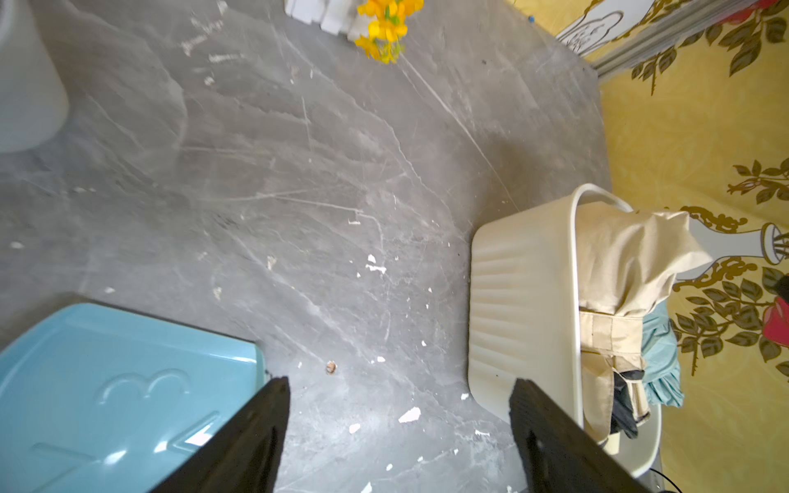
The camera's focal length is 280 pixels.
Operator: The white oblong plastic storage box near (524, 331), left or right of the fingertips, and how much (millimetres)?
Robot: 120 to the right
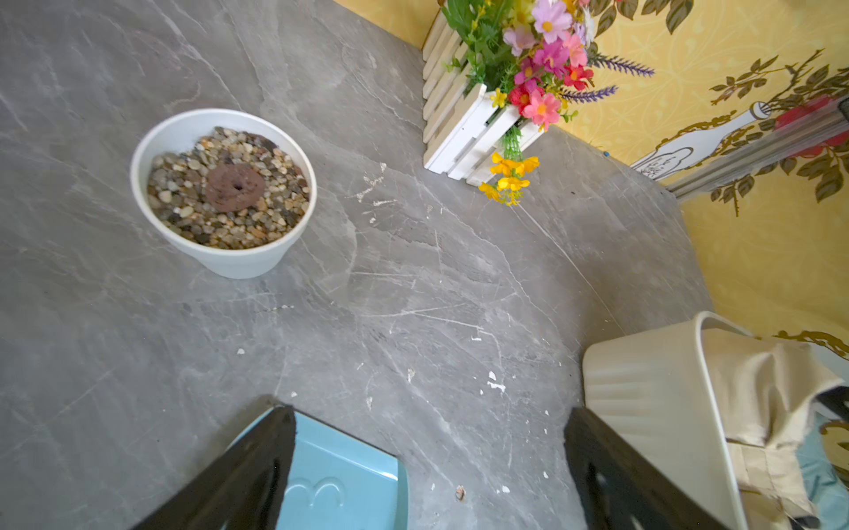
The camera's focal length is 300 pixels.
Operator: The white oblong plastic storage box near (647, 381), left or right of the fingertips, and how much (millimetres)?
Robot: 221 to the right
